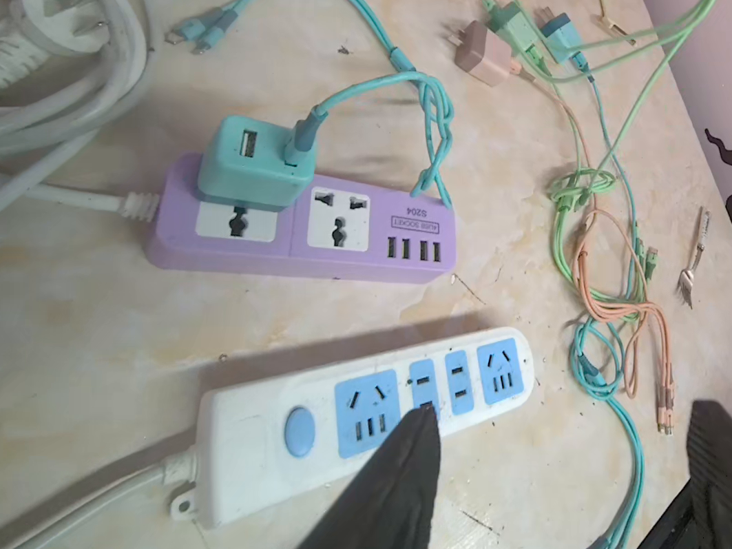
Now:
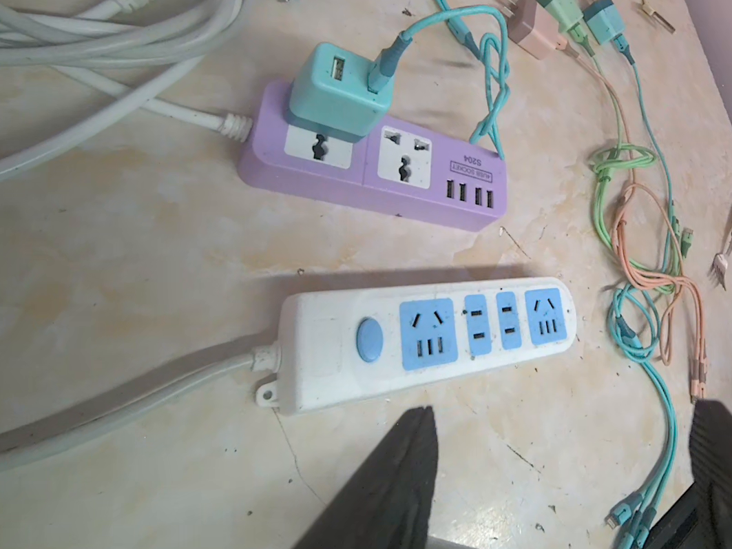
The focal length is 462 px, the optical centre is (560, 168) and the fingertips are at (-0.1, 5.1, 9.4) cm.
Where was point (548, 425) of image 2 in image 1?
[507, 482]
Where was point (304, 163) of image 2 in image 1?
[219, 243]
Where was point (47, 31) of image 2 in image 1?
out of view
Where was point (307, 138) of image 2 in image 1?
[223, 213]
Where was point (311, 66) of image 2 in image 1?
[217, 145]
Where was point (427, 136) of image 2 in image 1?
[365, 191]
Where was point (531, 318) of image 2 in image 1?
[485, 375]
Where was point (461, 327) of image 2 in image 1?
[405, 399]
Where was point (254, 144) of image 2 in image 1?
[159, 229]
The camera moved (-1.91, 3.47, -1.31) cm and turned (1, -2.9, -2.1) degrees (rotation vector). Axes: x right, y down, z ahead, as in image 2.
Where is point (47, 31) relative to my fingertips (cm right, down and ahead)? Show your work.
Match in image 1: out of view, so can't triangulate
Depth ≈ 19.6 cm
Right of the camera ≈ -21.9 cm
Down from the camera ≈ -5.4 cm
From the fingertips = (right, down, depth) - fingertips = (-21.9, -5.4, 19.6) - (-0.1, 5.1, 9.4) = (-21.8, -10.5, 10.2) cm
Between the fingers? no
